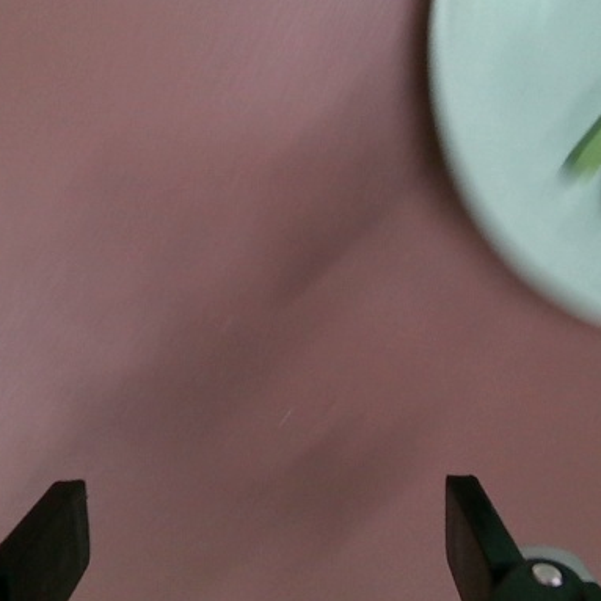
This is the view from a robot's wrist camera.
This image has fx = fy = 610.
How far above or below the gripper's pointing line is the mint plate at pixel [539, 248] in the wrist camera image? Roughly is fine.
up: 6 cm

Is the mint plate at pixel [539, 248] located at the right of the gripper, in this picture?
yes

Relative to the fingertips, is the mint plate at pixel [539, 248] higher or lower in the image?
higher

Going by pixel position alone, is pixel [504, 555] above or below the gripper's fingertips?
below

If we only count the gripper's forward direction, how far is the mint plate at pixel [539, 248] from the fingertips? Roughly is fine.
5 cm

